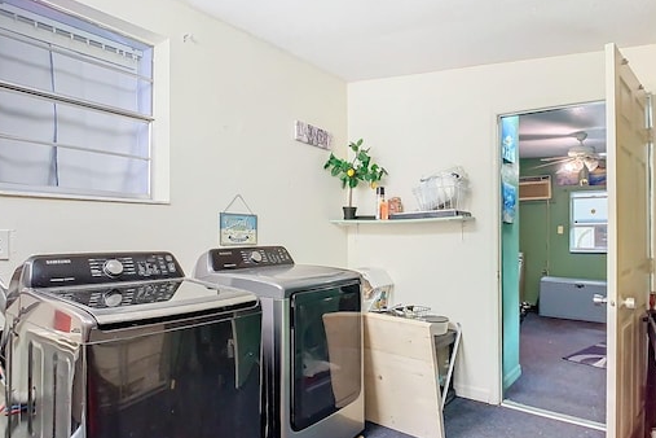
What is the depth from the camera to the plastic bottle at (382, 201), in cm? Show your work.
Edges: (383, 186), (383, 220)
Real size across the line of sight: about 26.6 cm
Size in pixels = 220 - 186 = 34 px
Focal length: about 440 px
Distance = focal length * real size / size in pixels = 440 * 26.6 / 34 = 344.2 cm
